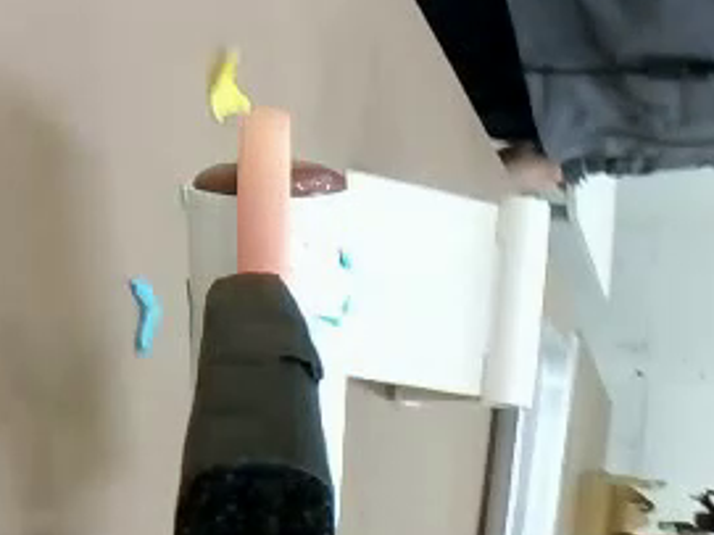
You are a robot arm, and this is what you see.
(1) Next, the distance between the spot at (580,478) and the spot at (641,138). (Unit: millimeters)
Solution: 1921
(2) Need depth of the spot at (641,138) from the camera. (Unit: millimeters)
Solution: 802
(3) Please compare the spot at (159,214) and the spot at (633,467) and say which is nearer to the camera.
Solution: spot at (159,214)
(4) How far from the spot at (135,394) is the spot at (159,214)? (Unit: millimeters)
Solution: 63
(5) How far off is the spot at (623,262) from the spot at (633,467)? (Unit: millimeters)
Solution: 1028
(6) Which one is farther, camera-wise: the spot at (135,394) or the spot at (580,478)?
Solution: spot at (580,478)
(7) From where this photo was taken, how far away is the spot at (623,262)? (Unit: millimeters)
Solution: 4672
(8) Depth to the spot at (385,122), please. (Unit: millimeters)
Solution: 550
